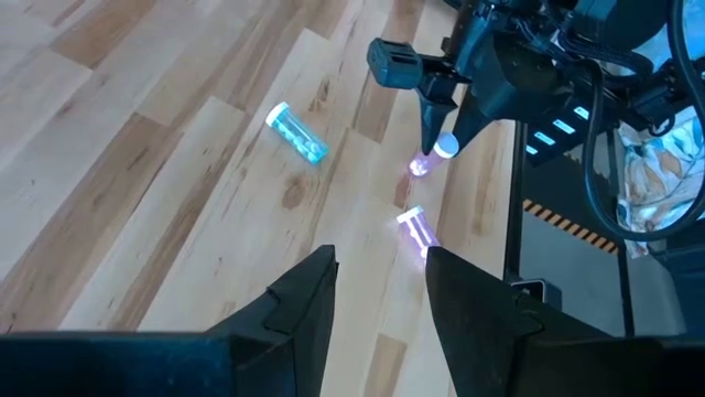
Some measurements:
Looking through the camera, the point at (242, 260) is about 11.5 inches away.
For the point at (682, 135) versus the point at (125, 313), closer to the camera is the point at (125, 313).
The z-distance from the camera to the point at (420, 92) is 11.7 inches.
